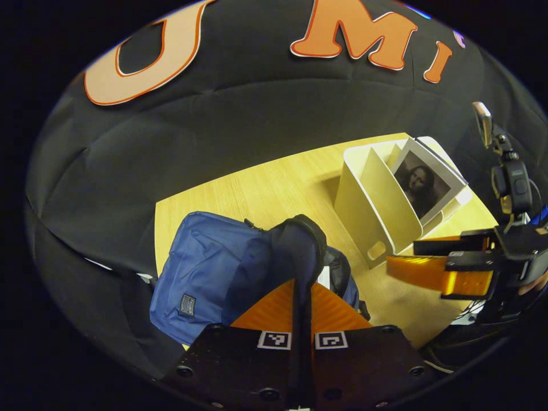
**What is the depth value of the blue schoolbag @ (200,269)? Reply in plain English.**
I'd estimate 0.325 metres.

**Camera distance of the cream bookshelf @ (377,200)? Reply in plain English.**
I'd say 0.395 metres.

**What is the distance between the camera and pixel (185,301)? Reply in plain English.**
Maybe 0.284 metres.

**How far away does pixel (213,337) sit from the point where this was shot? Reply in plain English.**
Its depth is about 0.059 metres.

**Which is further into the scene, pixel (158,136) or pixel (363,99)? Reply in plain English.**
pixel (363,99)

**So how far away from us is pixel (284,130) in this picture? Reply in plain English.**
I'd estimate 0.481 metres.

**quick check: pixel (234,230) or pixel (227,158) closer to cam? Reply in plain English.**
Pixel (234,230) sits closer.

**distance pixel (284,130) and the blue schoolbag @ (200,269)
Reply in plain English.**
About 0.451 metres.

